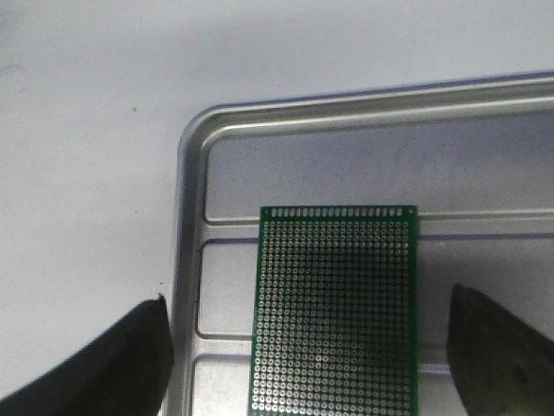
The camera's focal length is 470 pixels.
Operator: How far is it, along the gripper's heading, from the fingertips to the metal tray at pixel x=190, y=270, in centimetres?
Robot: 7.1
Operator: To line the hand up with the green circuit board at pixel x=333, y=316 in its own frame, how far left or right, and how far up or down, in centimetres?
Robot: right 0.9; down 3.0
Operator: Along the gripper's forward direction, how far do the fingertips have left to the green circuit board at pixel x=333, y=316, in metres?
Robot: 0.049
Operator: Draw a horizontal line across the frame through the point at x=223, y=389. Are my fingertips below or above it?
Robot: Above.
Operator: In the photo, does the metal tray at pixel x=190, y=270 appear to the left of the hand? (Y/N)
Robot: Y.
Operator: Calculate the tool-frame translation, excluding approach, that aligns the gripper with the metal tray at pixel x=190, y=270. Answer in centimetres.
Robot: left 4.8; down 2.3
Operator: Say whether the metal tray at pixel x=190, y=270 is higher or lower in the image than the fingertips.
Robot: Higher.
